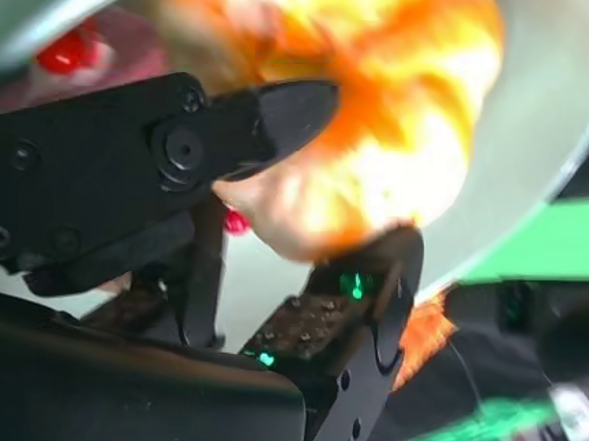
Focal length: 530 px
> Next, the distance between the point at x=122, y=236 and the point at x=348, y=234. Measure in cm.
About 6.5 cm apart.
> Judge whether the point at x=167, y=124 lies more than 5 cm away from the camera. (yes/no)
Yes
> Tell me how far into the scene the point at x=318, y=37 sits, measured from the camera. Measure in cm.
I'd estimate 12.3 cm.
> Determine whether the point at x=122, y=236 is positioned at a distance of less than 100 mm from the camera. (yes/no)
Yes
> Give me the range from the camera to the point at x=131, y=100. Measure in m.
Its depth is about 0.078 m.
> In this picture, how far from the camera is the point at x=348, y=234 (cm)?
It's 13.1 cm away.
